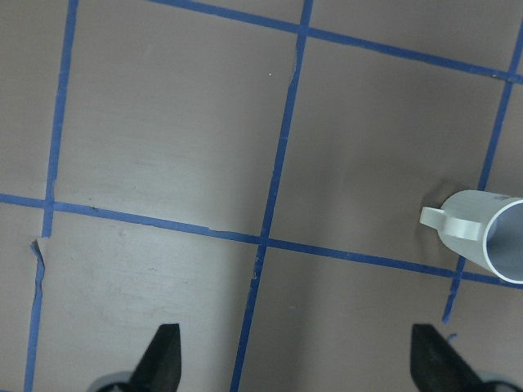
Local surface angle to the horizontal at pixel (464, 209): 89 degrees
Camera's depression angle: 81 degrees
